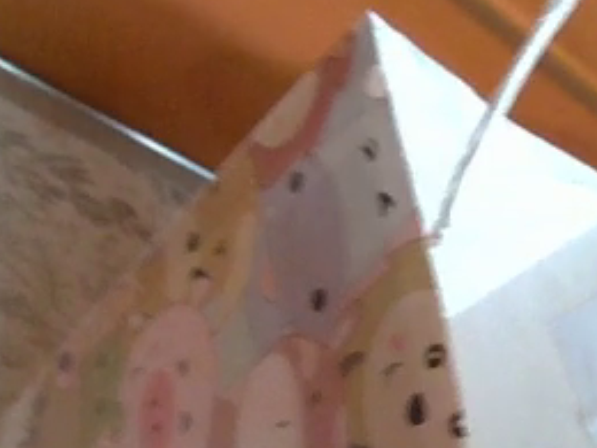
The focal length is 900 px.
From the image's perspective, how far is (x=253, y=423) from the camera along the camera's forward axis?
0.22 metres

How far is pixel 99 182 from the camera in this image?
0.52 metres

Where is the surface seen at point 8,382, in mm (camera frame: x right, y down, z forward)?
(-128, 72, 418)

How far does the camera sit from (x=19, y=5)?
0.53 meters

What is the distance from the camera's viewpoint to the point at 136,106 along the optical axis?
57.4cm

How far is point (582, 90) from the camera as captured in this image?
1.799ft

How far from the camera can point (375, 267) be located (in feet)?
0.67

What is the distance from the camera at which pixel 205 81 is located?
557mm

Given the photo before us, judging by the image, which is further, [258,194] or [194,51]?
[194,51]

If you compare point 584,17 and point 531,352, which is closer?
point 531,352

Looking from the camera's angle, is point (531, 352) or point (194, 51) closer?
point (531, 352)

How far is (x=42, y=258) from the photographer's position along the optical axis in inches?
18.42

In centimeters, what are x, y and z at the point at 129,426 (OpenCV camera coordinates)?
(-5.1, 6.2, 27.8)

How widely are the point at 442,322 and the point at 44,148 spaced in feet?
1.21

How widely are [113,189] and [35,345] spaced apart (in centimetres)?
11.5

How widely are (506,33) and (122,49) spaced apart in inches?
8.59

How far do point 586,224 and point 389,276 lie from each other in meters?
0.11

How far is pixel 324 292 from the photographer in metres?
0.22

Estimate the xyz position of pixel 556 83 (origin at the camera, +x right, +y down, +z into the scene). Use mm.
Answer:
(158, -86, 547)

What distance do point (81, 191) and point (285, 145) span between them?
280mm

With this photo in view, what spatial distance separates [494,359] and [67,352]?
16.1 cm
